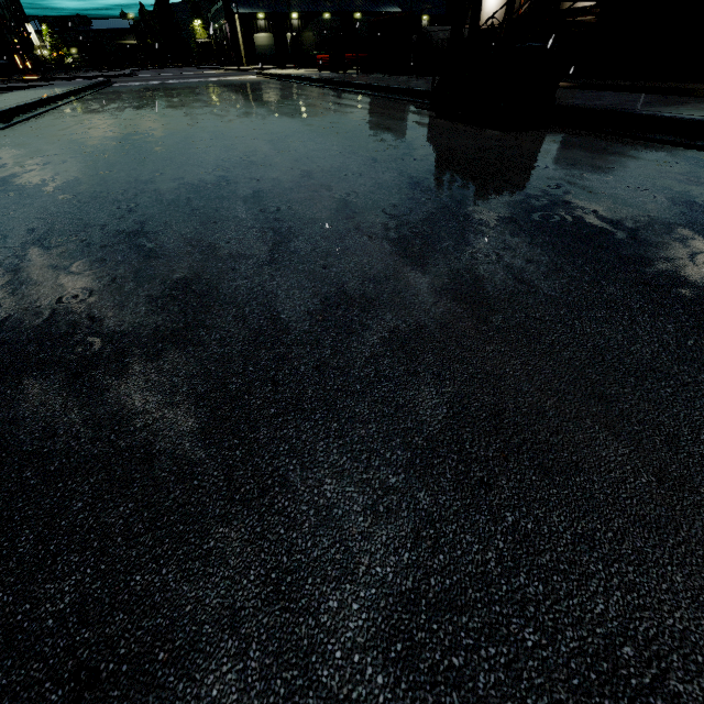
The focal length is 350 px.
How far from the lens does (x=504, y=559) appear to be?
1.03 meters

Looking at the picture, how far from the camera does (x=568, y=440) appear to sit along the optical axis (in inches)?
52.6

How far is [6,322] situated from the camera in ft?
6.82

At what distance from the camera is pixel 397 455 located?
1309 millimetres

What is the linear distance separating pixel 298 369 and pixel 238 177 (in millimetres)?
3774

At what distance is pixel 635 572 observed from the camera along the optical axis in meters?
1.00

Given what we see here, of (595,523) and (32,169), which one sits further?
(32,169)

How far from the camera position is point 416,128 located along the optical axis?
689 centimetres

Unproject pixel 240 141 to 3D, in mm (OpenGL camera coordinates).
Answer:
(-2032, 3834, -6406)

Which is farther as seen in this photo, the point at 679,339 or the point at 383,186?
the point at 383,186

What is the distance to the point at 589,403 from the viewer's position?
4.83ft

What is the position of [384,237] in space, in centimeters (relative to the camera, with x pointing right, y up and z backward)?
(26, 94, -287)

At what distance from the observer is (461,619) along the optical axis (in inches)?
36.5

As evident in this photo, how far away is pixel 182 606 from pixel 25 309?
2.20m

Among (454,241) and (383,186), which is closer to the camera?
(454,241)

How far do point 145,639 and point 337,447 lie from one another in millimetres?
750

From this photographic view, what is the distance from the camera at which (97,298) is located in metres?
2.26

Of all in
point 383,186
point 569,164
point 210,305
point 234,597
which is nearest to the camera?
point 234,597

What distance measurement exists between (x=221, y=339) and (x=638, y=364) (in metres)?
2.05

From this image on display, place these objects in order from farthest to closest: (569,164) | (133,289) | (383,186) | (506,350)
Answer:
(569,164) → (383,186) → (133,289) → (506,350)

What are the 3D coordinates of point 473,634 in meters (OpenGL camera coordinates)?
(0.31, -0.72, -0.90)

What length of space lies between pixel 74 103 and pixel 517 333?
63.7 feet

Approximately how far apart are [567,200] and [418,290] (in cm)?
231
